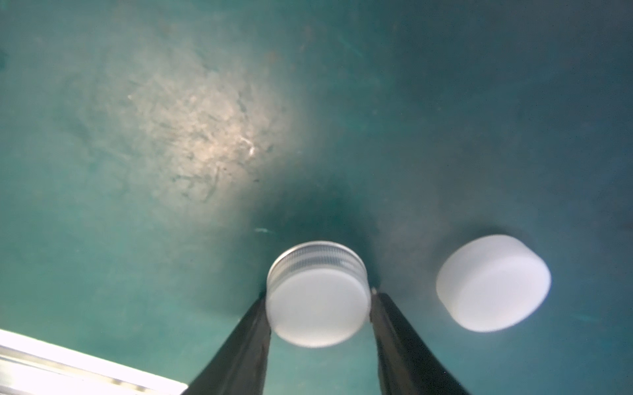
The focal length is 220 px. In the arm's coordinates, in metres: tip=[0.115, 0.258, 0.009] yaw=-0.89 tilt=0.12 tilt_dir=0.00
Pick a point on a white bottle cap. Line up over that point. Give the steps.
White bottle cap: pixel (317, 297)
Spot straight below the gripper: (318, 311)
Gap right in the image ≈ -0.001 m
Gap up in the image ≈ 0.018 m
Image right, in the arm's axes = (cos(yaw), sin(yaw)) = (cos(-0.89), sin(-0.89)) = (0.629, -0.777)
Image up, in the arm's axes = (-sin(yaw), cos(yaw)) = (0.777, 0.629)
Move = gap right × image right + gap up × image up = -0.001 × (0.629, -0.777) + 0.018 × (0.777, 0.629) = (0.013, 0.012) m
Target = tip + move = (0.115, 0.258) + (0.013, 0.012) = (0.128, 0.270) m
Distance to move = √(0.013² + 0.012²) = 0.018 m
Lined up before the move (within 0.02 m)? 0.018 < 0.02, so yes
